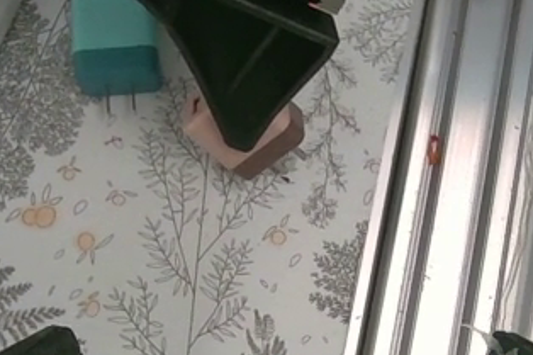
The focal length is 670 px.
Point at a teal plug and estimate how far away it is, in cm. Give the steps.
Pixel: (114, 29)
Edges: (72, 47), (157, 39)
Size in the image = sqrt((157 - 72)^2 + (47 - 39)^2) = 85 px
Real size ≈ 4.1 cm
Distance = focal length * real size / size in the image = 670 * 4.1 / 85 = 32.3 cm
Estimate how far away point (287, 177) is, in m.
0.347
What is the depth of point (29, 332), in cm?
32.6
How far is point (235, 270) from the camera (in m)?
0.338
